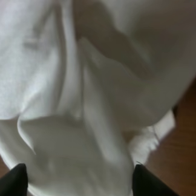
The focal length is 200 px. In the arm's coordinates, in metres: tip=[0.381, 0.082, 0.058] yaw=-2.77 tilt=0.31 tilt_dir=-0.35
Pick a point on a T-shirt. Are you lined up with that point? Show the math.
T-shirt: at (70, 108)
Going straight down, the gripper lands at: (97, 140)
Offset right in the picture ≈ -0.022 m
Offset up in the picture ≈ 0.021 m
Picture right, in the arm's axes = (cos(yaw), sin(yaw)) = (cos(-2.77), sin(-2.77)) = (-0.932, -0.363)
Picture up, in the arm's axes = (-sin(yaw), cos(yaw)) = (0.363, -0.932)
Move = offset right × picture right + offset up × picture up = -0.022 × (-0.932, -0.363) + 0.021 × (0.363, -0.932) = (0.028, -0.012) m
Target = tip + move = (0.381, 0.082) + (0.028, -0.012) = (0.409, 0.070) m
Distance to move = √(0.028² + (-0.012)²) = 0.030 m
Lined up (within 0.02 m)? 0.030 ≥ 0.02, so no
